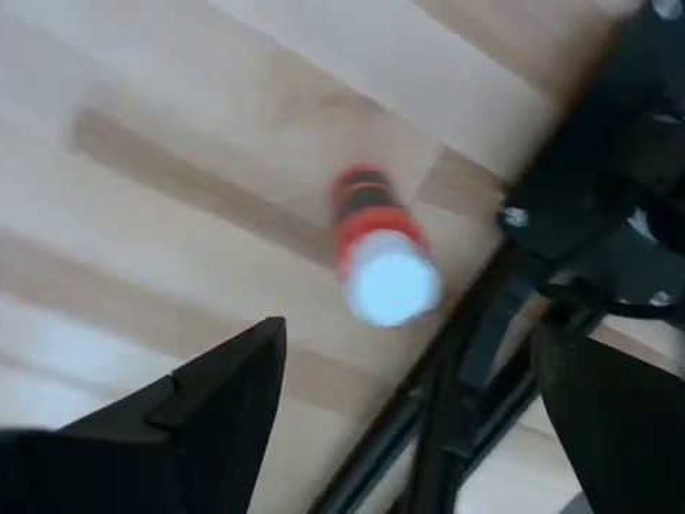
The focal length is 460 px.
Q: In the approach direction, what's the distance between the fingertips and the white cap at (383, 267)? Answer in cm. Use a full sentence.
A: The axial distance from the jaws to the white cap at (383, 267) is 4 cm.
